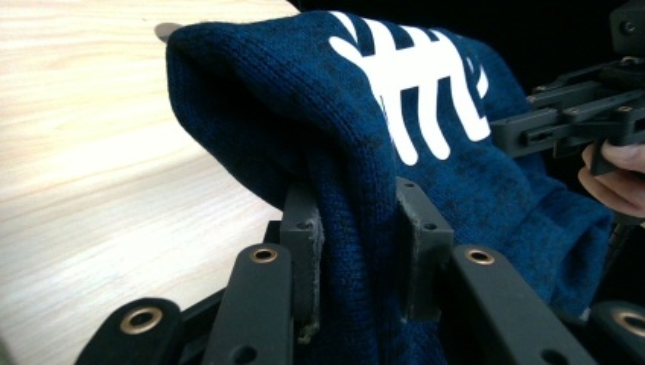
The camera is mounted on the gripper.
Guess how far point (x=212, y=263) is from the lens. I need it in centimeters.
About 24.7 cm from the camera.
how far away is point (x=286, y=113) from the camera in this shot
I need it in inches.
That's 3.2 in.
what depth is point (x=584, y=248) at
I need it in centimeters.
About 18.6 cm from the camera.
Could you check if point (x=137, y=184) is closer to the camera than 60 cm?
yes
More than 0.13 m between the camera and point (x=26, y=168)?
yes
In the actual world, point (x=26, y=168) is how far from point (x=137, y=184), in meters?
Approximately 0.069 m.
